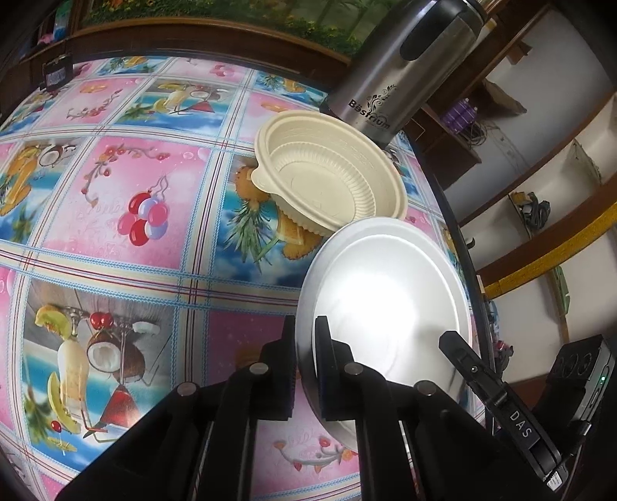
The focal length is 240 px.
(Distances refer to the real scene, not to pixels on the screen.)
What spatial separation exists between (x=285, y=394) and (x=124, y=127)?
264mm

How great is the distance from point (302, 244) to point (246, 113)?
18.3 cm

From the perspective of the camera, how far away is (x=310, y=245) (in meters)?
0.190

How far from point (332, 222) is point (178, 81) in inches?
11.74

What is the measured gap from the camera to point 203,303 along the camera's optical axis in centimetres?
13.5

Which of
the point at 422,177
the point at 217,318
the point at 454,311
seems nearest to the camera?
the point at 217,318

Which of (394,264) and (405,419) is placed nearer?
(405,419)

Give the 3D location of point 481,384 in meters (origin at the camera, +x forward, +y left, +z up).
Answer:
(0.109, -0.116, -0.081)

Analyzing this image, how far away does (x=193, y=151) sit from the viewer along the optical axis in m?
0.180

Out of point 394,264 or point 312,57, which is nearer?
point 394,264

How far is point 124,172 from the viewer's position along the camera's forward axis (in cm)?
14.3

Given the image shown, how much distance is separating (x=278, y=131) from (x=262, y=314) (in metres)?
0.150

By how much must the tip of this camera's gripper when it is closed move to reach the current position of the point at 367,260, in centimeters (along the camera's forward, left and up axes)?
(1.8, -4.0, 3.5)

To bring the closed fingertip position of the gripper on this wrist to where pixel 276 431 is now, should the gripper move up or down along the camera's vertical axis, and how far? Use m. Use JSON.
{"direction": "down", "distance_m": 0.069}

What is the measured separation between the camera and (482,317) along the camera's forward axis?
260 millimetres

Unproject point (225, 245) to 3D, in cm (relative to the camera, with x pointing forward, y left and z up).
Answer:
(15.8, 5.6, 1.1)

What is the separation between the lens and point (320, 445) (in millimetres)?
123

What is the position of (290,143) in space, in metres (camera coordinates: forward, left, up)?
(0.210, 0.015, 0.114)

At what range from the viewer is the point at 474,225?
1012mm

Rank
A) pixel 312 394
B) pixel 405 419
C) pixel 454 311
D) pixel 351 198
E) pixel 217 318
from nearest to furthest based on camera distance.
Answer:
pixel 405 419
pixel 312 394
pixel 217 318
pixel 454 311
pixel 351 198

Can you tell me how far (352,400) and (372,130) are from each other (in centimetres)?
32.3

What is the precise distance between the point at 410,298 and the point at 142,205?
212 mm

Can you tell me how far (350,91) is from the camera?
0.255 metres

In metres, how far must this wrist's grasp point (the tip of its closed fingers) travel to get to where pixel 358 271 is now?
0.047

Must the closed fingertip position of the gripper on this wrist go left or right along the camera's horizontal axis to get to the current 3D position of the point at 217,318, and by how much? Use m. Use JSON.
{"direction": "left", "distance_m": 0.053}

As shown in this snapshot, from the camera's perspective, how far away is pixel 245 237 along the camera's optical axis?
0.167 metres
